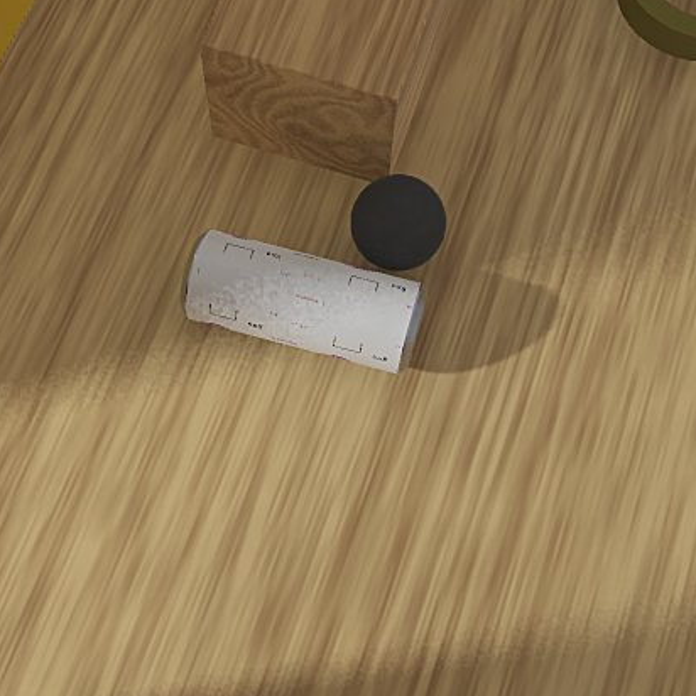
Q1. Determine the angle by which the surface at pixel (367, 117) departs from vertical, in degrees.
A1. 0 deg

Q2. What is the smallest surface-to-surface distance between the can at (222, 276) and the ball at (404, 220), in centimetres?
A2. 0.8 centimeters

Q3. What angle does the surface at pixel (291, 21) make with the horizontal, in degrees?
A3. 0 deg

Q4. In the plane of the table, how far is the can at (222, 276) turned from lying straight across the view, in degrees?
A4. 15 deg

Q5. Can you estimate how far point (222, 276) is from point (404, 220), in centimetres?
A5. 10.7 centimeters

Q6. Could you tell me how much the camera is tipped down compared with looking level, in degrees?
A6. 68 deg

